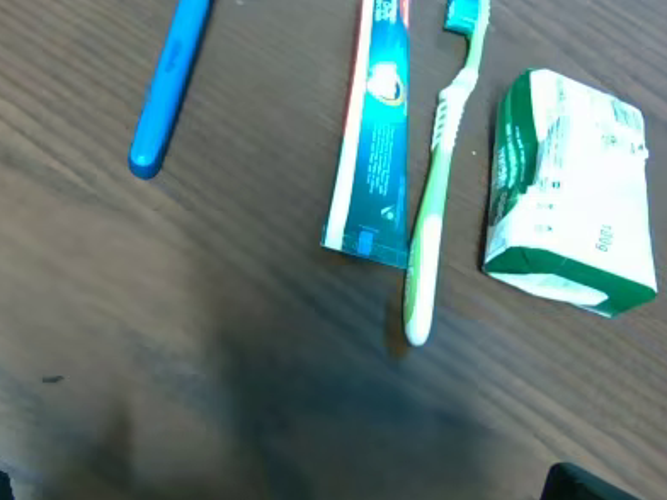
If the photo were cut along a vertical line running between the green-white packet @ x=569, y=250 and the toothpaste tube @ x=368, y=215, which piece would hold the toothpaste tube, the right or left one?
left
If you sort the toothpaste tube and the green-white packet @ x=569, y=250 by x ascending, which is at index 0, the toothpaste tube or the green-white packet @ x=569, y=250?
the toothpaste tube
